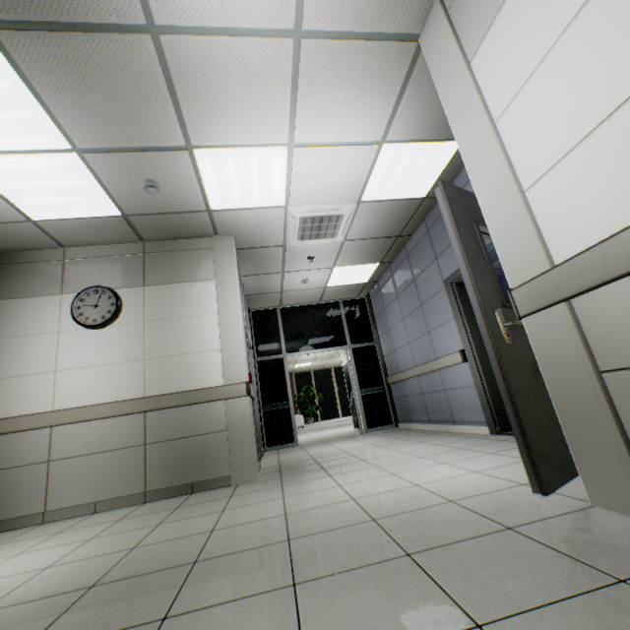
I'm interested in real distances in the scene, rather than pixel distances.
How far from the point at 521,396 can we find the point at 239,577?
1.76 metres

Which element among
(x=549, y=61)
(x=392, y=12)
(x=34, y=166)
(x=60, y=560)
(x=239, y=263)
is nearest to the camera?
(x=549, y=61)

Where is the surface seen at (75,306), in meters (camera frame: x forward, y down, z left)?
(3.98, -0.11, 3.03)

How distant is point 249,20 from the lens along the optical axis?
2188 mm

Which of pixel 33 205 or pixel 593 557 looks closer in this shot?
pixel 593 557

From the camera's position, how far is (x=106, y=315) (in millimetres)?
3998

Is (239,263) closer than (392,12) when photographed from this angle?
No

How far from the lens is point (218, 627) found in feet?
3.59

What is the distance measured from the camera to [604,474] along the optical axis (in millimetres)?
1464

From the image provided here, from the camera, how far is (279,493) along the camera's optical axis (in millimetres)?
2865

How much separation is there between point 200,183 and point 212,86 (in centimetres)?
117

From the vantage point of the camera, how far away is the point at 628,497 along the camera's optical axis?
138 centimetres

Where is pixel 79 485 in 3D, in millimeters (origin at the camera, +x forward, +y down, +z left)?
(3463, 1878, 2592)

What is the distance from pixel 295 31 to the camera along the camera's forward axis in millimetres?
2312

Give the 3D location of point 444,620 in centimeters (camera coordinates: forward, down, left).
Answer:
(94, 91, -39)

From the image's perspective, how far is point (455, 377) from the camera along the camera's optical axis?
15.6ft

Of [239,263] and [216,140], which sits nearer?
[216,140]

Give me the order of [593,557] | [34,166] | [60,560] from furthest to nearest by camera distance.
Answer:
[34,166] → [60,560] → [593,557]

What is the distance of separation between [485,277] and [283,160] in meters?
2.45

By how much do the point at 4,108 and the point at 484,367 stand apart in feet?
18.0

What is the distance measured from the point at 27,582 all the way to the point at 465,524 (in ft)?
8.03

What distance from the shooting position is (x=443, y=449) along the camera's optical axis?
3635 millimetres

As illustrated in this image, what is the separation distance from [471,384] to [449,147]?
3079 mm
